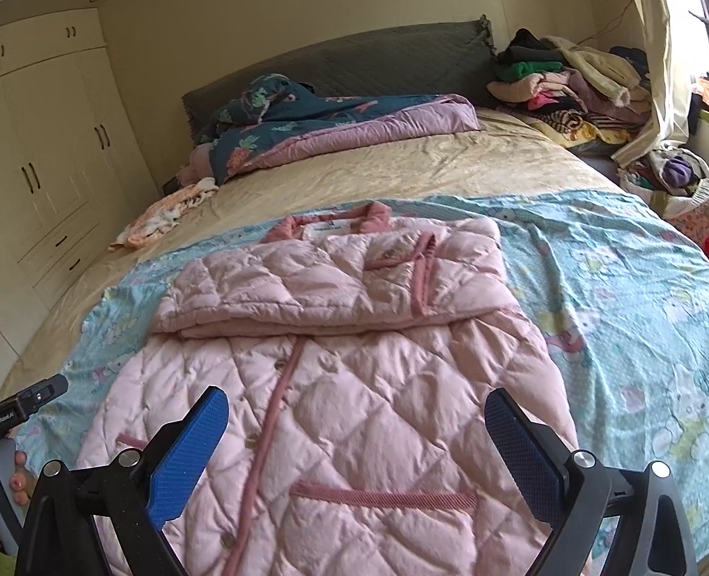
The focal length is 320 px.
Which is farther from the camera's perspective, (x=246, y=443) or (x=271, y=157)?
(x=271, y=157)

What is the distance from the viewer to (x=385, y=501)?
7.65 inches

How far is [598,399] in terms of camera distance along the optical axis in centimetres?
21.5

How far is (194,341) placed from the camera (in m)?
0.409

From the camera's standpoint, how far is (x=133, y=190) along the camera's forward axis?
7.363ft

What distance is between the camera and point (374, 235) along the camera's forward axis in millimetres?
426

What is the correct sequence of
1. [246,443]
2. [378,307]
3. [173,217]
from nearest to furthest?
[246,443]
[378,307]
[173,217]

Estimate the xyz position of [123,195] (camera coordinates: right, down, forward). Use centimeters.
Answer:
(-197.7, -82.1, 211.5)

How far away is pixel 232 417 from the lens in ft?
0.930

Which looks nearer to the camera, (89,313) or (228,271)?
(228,271)

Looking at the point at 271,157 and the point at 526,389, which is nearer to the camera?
the point at 526,389

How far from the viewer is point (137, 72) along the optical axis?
1.792 meters

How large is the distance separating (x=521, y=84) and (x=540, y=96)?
136 millimetres

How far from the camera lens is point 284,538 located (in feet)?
0.598

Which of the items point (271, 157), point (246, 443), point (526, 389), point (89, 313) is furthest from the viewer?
point (271, 157)

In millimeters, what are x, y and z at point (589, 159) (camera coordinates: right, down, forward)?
(1192, -674, 1197)

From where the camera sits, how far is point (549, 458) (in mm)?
62

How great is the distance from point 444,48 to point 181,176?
1826 mm

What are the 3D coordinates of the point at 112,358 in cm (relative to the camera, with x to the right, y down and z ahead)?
(-45.8, 12.7, 46.2)

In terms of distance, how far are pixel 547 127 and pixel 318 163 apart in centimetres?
112.4

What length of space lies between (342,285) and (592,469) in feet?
1.092

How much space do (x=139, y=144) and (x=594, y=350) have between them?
10.865 ft

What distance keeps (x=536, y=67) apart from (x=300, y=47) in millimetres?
1536
